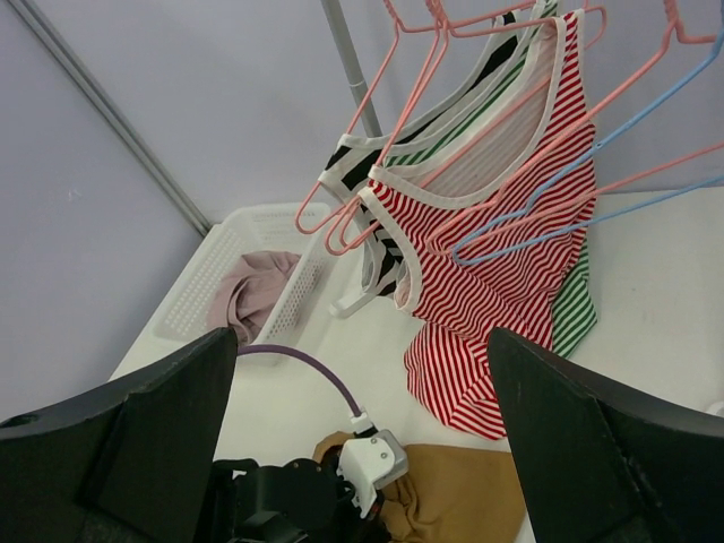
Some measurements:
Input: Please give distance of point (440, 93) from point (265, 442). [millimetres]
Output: 614 millimeters
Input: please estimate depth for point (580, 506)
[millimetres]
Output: 86 millimeters
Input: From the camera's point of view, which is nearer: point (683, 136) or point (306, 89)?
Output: Point (683, 136)
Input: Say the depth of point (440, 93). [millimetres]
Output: 708 millimeters
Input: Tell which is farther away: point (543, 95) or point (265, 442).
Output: Point (265, 442)
